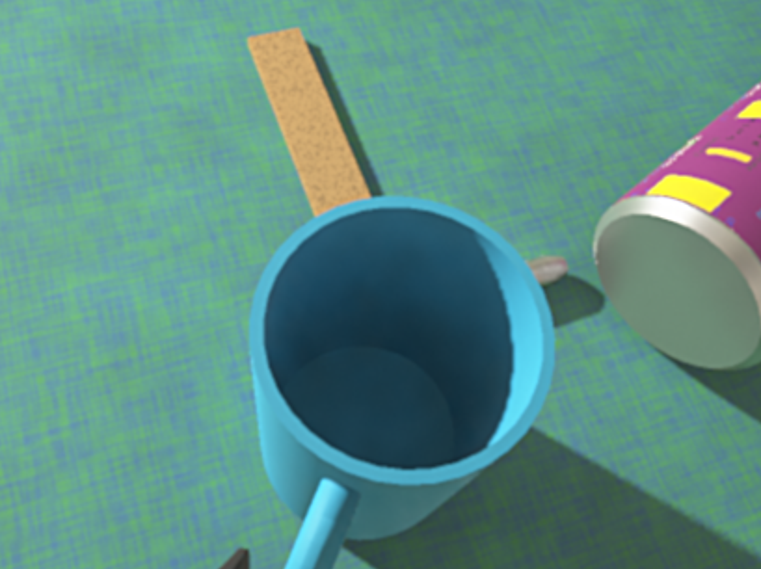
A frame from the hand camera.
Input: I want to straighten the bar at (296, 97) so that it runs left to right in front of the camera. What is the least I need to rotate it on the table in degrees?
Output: 69
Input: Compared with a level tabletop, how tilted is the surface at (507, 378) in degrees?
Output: 90
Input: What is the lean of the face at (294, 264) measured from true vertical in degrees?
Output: 1
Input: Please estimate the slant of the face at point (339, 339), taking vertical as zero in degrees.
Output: 0
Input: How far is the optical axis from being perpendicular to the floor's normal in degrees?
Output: 64
